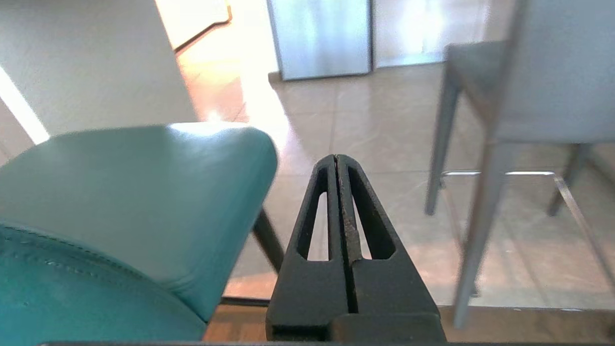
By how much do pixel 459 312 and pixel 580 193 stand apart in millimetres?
715

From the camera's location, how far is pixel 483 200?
1.864ft

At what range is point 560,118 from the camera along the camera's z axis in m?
0.456

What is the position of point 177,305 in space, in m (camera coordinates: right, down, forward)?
(-0.099, 0.101, 0.243)

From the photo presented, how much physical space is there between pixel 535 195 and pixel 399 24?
142.9 cm

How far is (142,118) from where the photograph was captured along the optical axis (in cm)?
95.0

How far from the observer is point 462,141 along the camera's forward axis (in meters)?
1.433

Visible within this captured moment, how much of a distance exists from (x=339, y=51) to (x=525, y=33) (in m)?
1.825

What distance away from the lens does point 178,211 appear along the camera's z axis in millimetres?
324

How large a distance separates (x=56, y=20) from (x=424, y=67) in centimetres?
205.9

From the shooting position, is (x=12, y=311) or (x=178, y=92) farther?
(x=178, y=92)

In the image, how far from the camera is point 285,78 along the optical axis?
2.277m

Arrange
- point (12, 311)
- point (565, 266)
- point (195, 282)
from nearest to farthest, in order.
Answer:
1. point (12, 311)
2. point (195, 282)
3. point (565, 266)

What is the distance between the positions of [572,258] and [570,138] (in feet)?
2.072

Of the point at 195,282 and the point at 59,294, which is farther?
the point at 195,282

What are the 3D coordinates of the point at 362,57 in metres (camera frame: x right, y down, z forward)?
(0.363, -0.765, 2.130)

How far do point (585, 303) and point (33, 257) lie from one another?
1088 millimetres

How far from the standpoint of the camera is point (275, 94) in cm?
211.8

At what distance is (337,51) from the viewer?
6.953ft

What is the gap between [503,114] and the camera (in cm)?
47.3

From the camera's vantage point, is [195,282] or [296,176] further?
[296,176]

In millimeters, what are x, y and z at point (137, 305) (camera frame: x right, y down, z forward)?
(-110, 86, 207)

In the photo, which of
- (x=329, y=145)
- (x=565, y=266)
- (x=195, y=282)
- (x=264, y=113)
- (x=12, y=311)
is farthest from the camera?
(x=264, y=113)
